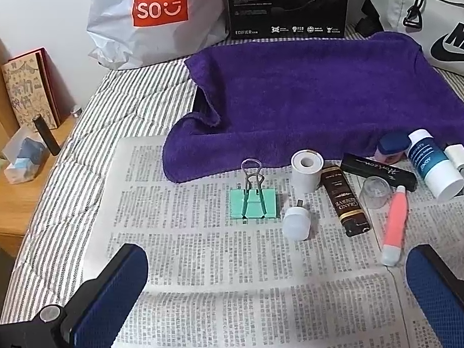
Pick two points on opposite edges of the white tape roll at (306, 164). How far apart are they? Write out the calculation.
Real size ≈ 4.1 cm
Edges: (307, 150), (308, 193)
Apparent size = sqrt((308 - 307)^2 + (193 - 150)^2) = 43 px
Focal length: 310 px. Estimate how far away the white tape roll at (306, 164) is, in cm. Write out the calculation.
Distance from the camera = focal length * real size / apparent size = 310 * 4.1 / 43 = 29.6 cm
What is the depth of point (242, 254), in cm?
24.9
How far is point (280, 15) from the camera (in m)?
0.50
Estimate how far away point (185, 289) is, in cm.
22.7
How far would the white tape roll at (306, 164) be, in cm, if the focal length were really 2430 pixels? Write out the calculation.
Distance from the camera = focal length * real size / apparent size = 2430 * 4.1 / 43 = 231.7 cm
